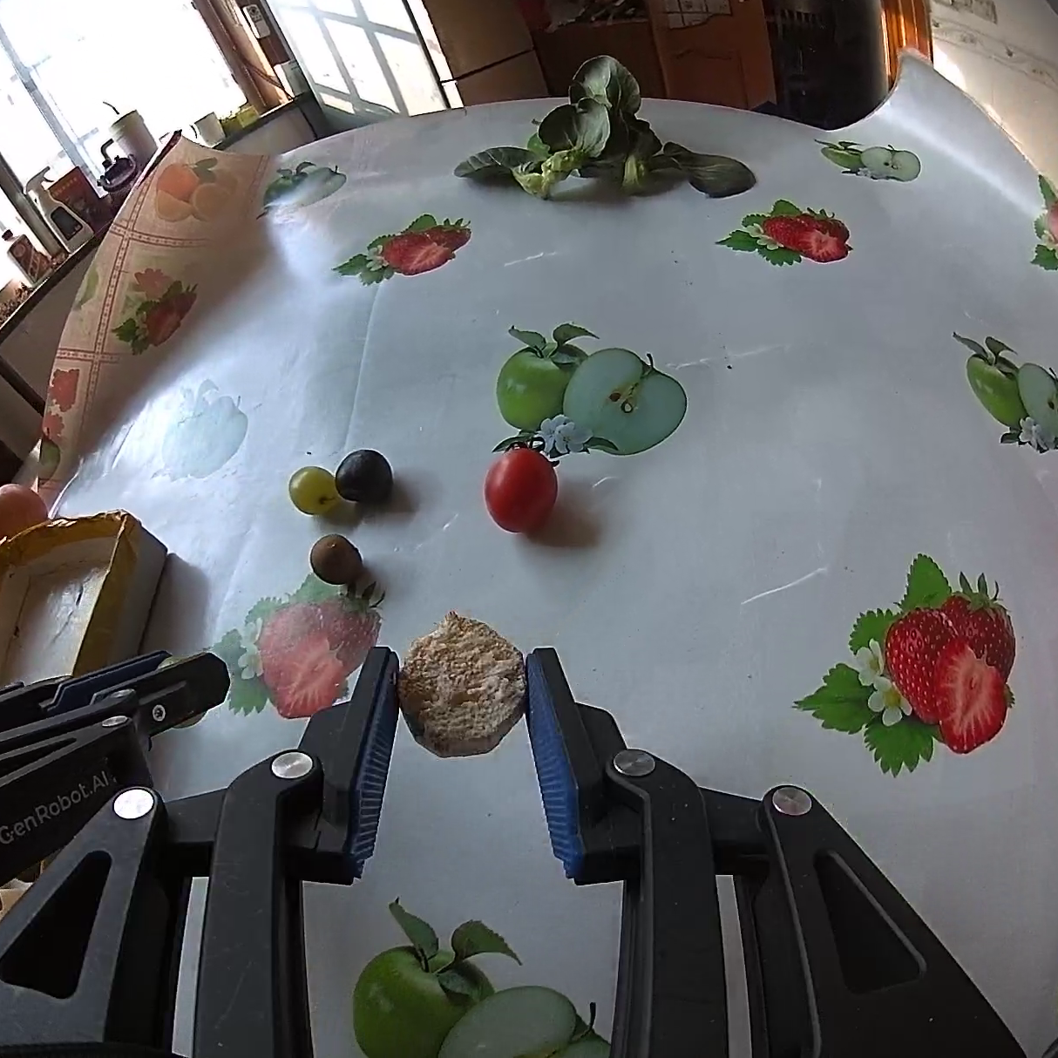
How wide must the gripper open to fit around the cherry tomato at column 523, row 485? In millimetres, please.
Approximately 29 millimetres.
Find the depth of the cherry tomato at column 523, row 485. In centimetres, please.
Looks like 20.7 centimetres.
